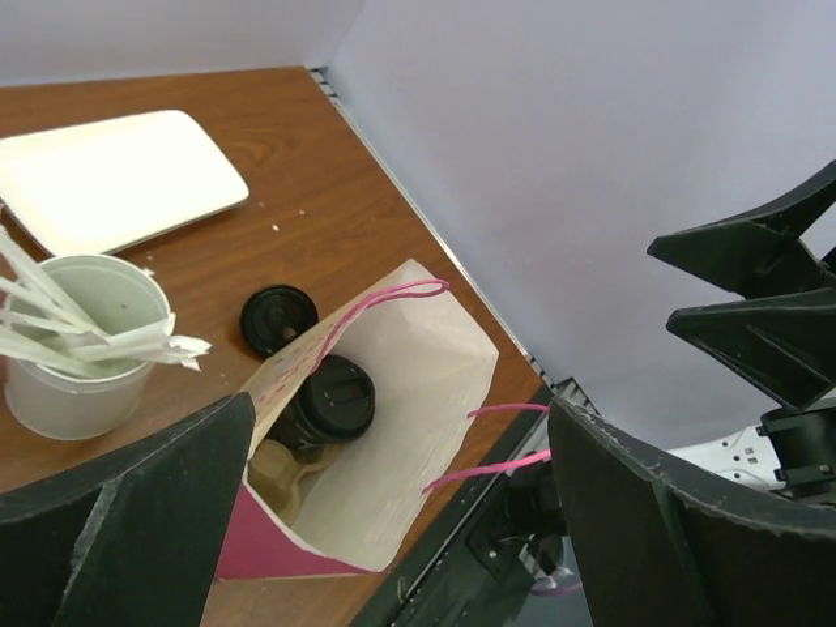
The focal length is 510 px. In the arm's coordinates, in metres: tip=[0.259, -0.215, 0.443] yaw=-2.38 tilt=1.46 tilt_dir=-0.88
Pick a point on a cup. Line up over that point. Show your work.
Cup: at (62, 405)
Spot straight below the gripper: (152, 573)
Gap right in the picture ≈ -0.107 m
Gap up in the picture ≈ 0.102 m
Picture right, in the arm's axes = (cos(yaw), sin(yaw)) = (cos(-2.38), sin(-2.38)) = (-0.724, -0.690)
Picture up, in the arm's axes = (-sin(yaw), cos(yaw)) = (0.690, -0.724)
Move = gap right · picture right + gap up · picture up = -0.107 · (-0.724, -0.690) + 0.102 · (0.690, -0.724) = (0.148, 0.000) m
Target = tip + move = (0.259, -0.215) + (0.148, 0.000) = (0.407, -0.215) m
Length of the move = √(0.148² + 0.000²) = 0.148 m
Lined up before moving (within 0.02 m)? 0.148 ≥ 0.02, so no
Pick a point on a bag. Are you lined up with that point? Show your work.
Bag: at (427, 355)
Spot straight below the gripper: (152, 573)
Gap right in the picture ≈ 0.159 m
Gap up in the picture ≈ 0.172 m
Picture right, in the arm's axes = (cos(yaw), sin(yaw)) = (cos(-2.38), sin(-2.38)) = (-0.724, -0.690)
Picture up, in the arm's axes = (-sin(yaw), cos(yaw)) = (0.690, -0.724)
Move = gap right · picture right + gap up · picture up = 0.159 · (-0.724, -0.690) + 0.172 · (0.690, -0.724) = (0.004, -0.234) m
Target = tip + move = (0.259, -0.215) + (0.004, -0.234) = (0.263, -0.449) m
Length of the move = √(0.004² + (-0.234)²) = 0.234 m
Lined up (within 0.02 m)? 0.234 ≥ 0.02, so no
